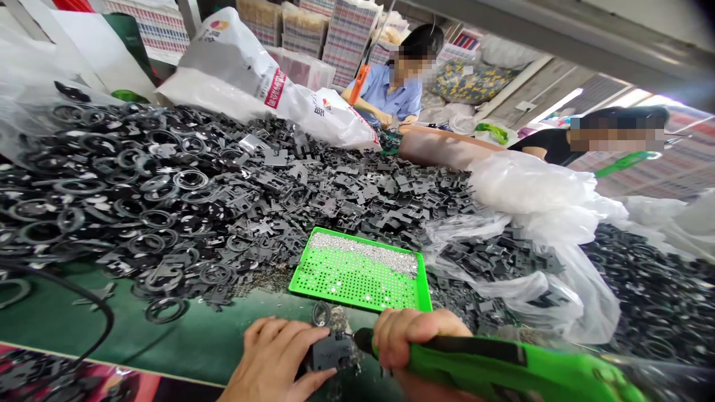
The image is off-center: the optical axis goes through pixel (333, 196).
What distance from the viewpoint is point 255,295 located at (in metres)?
0.281

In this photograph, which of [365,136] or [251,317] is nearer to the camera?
[251,317]

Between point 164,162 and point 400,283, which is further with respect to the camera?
point 400,283

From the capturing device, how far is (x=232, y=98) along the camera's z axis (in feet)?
1.364

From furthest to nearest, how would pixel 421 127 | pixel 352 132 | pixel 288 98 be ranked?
pixel 352 132
pixel 421 127
pixel 288 98

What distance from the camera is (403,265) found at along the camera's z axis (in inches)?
14.50

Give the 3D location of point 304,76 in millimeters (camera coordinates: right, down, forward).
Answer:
(-268, -1489, 1656)

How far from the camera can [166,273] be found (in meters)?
0.241

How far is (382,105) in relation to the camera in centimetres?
104.4

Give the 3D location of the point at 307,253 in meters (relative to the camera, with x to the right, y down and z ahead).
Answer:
(-0.050, 0.144, 0.338)

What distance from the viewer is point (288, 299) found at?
288 millimetres

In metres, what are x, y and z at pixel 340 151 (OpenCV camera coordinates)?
(0.023, -0.191, 0.568)

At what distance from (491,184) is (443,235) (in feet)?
0.664

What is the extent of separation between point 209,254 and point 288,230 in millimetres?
124

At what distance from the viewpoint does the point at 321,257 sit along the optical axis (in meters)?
0.344

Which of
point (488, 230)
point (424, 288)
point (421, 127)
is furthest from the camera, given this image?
point (421, 127)

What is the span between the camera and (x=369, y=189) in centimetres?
39.1

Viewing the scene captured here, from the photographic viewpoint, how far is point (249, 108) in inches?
17.14

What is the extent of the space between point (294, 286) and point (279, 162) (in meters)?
0.285

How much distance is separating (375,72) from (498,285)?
4.035ft

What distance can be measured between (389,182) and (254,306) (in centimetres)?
38.2

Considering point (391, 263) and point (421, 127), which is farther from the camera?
point (421, 127)

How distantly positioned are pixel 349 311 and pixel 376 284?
73 millimetres
